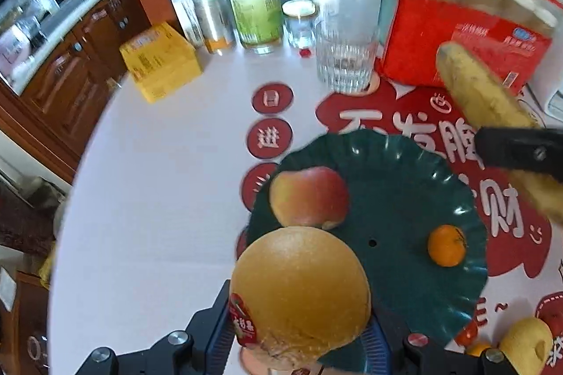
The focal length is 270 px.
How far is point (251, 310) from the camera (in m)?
0.08
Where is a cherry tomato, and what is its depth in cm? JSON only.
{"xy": [467, 331], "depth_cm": 20.2}
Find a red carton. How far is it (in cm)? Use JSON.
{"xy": [467, 30], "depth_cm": 21.8}
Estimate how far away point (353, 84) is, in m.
0.33
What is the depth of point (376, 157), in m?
0.27
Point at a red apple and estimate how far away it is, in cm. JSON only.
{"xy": [308, 197], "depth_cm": 21.4}
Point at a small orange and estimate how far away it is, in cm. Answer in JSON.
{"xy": [447, 245], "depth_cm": 21.9}
